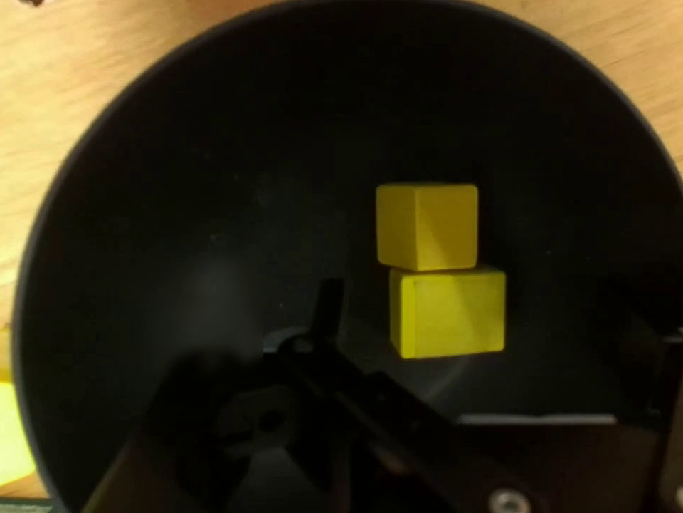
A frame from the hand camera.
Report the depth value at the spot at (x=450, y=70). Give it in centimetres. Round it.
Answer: 14
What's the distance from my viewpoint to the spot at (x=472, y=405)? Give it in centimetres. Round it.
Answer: 19
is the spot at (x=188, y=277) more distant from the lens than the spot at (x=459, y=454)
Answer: Yep
